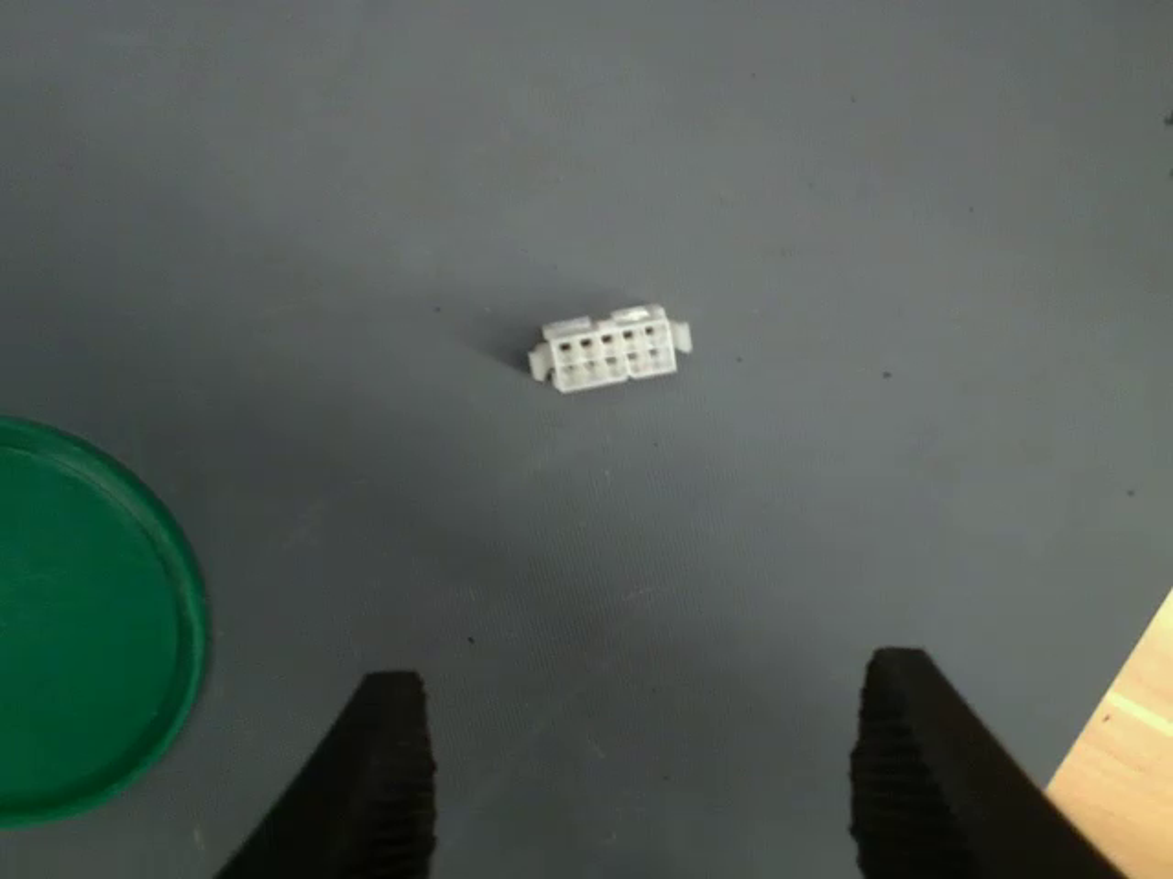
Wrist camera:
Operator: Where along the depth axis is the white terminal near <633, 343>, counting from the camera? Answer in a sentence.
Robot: From the viewpoint of this photo, the white terminal near <633, 343> is 21 cm away.
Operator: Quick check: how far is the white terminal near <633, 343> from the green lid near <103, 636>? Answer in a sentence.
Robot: The segment joining the white terminal near <633, 343> and the green lid near <103, 636> has a length of 12 cm.
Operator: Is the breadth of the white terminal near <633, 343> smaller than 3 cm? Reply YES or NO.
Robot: YES
